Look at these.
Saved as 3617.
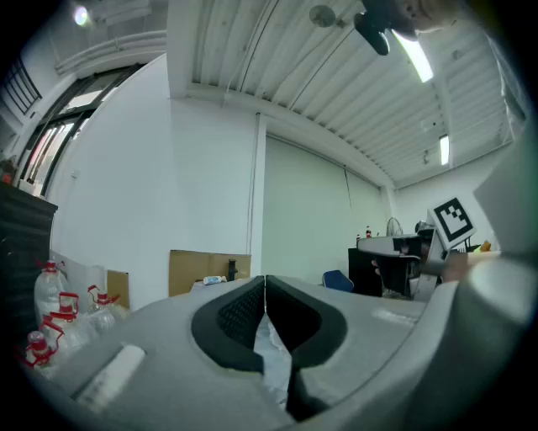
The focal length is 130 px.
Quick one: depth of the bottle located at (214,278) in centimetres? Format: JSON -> {"answer_cm": 75}
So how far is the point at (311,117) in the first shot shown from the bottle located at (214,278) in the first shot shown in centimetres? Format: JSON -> {"answer_cm": 238}
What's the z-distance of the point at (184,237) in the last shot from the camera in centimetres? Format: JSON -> {"answer_cm": 86}
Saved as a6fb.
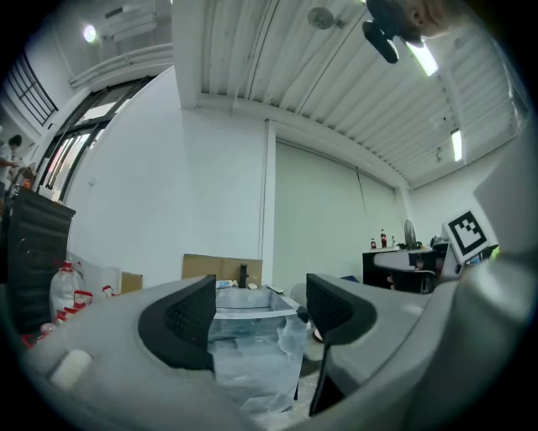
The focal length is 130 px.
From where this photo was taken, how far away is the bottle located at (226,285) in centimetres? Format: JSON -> {"answer_cm": 77}
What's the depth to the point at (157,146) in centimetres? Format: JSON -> {"answer_cm": 99}
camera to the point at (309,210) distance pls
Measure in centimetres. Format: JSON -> {"answer_cm": 153}
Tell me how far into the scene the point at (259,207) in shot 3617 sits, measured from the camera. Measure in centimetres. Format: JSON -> {"answer_cm": 112}
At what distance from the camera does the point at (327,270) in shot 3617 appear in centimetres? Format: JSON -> {"answer_cm": 156}
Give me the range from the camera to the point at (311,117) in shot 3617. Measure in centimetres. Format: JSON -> {"answer_cm": 164}
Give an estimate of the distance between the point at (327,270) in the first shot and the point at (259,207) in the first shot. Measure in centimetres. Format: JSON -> {"answer_cm": 129}
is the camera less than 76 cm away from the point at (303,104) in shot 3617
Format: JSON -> {"answer": false}
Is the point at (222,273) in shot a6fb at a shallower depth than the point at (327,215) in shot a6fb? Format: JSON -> {"answer": true}
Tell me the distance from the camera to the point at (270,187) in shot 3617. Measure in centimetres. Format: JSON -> {"answer_cm": 146}
